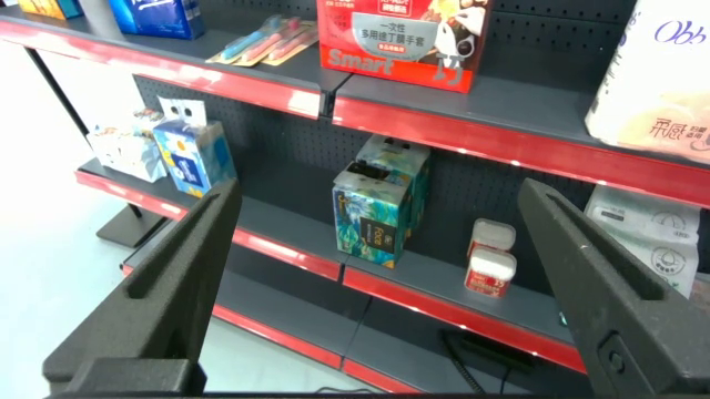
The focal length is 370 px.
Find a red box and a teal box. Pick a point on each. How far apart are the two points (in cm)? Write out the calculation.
Red box: pixel (405, 40), depth ≈ 49.5 cm
Teal box: pixel (193, 145), depth ≈ 76.9 cm
Gap in the image plane ≈ 42.0 cm
Depth gap = 76.9 − 49.5 = 27.4 cm
Total distance = √(gap in the image plane² + depth gap²) = √(42.0² + 27.4²) = 50.1 cm
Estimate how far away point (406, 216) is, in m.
0.709
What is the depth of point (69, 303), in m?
1.116
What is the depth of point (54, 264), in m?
1.212
